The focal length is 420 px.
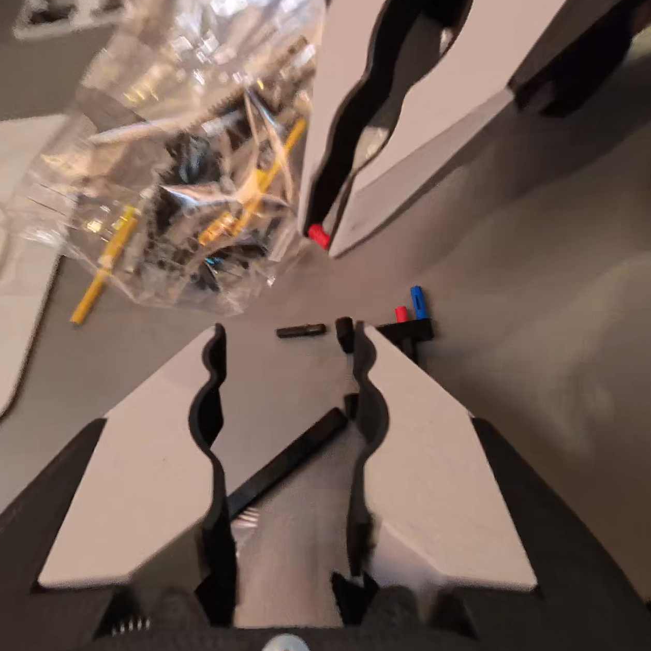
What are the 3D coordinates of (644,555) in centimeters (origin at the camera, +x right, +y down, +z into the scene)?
(10.8, 8.0, 14.3)

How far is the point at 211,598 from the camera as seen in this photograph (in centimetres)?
16.0

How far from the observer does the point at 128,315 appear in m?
0.231

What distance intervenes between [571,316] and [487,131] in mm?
93

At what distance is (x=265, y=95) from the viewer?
0.721 ft

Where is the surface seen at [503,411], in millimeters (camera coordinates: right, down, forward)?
(70, 36, 171)

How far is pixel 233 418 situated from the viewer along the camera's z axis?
194mm

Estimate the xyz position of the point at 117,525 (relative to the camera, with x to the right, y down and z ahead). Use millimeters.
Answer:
(-35, 34, 63)

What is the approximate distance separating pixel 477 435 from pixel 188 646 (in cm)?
6.7

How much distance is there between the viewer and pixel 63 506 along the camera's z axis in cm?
6.5

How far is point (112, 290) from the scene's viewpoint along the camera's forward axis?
9.44 inches

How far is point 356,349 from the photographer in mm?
132

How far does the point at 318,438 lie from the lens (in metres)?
0.174

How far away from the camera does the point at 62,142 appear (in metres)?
0.288
